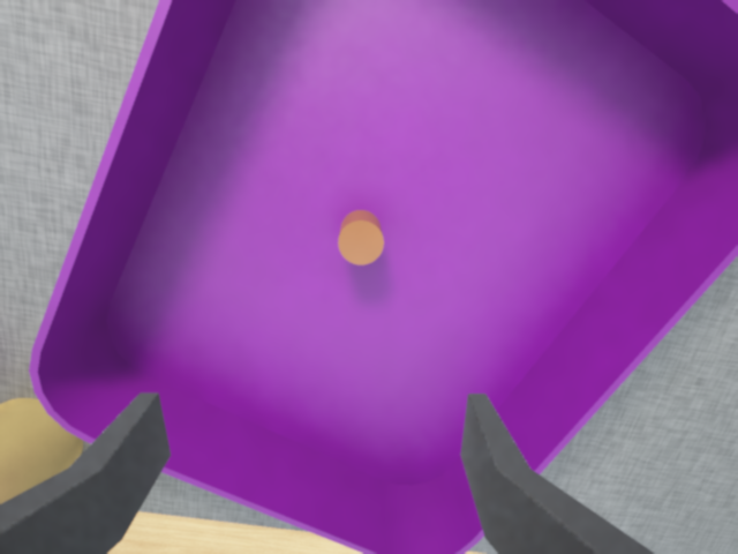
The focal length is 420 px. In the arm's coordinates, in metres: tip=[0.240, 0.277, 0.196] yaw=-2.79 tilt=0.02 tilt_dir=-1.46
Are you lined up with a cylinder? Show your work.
Cylinder: at (361, 238)
Going straight down, the gripper lands at: (342, 249)
Error right in the image ≈ 0.011 m
Error up in the image ≈ 0.013 m
Image right, in the arm's axes = (cos(yaw), sin(yaw)) = (cos(-2.79), sin(-2.79)) = (-0.939, -0.344)
Image up, in the arm's axes = (-sin(yaw), cos(yaw)) = (0.344, -0.939)
Move = error right × image right + error up × image up = 0.011 × (-0.939, -0.344) + 0.013 × (0.344, -0.939) = (-0.006, -0.016) m
New position = tip + move = (0.240, 0.277) + (-0.006, -0.016) = (0.234, 0.261) m
Distance to move = √((-0.006)² + (-0.016)²) = 0.017 m
Lined up (within 0.02 m)? 0.017 < 0.02, so yes
